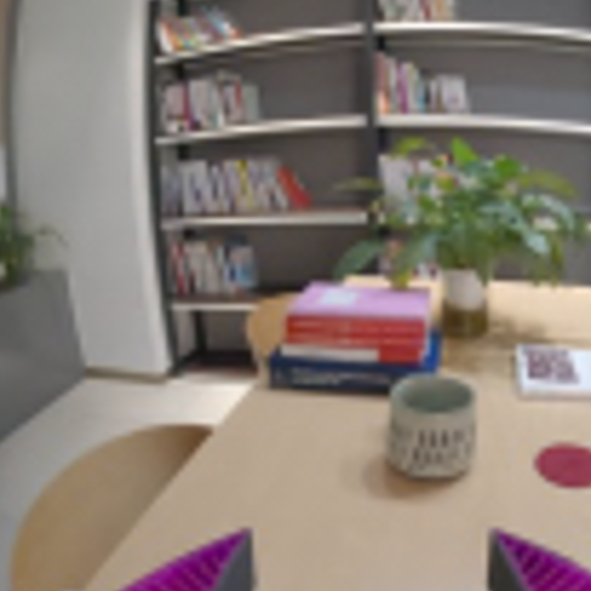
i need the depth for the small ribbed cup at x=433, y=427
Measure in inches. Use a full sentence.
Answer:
The depth of the small ribbed cup at x=433, y=427 is 19.0 in.
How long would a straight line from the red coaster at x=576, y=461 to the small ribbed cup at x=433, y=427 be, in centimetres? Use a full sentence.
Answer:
The straight-line distance between the red coaster at x=576, y=461 and the small ribbed cup at x=433, y=427 is 19.7 cm.
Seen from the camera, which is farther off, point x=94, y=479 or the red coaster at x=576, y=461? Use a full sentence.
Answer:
Measured from the camera, the farther of point x=94, y=479 and the red coaster at x=576, y=461 is point x=94, y=479.
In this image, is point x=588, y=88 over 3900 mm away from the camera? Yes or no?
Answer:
no
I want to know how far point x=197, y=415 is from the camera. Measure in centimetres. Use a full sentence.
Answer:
From the viewpoint of this photo, point x=197, y=415 is 228.0 cm away.
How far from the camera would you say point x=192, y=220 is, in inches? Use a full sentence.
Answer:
In camera coordinates, point x=192, y=220 has a depth of 95.4 in.
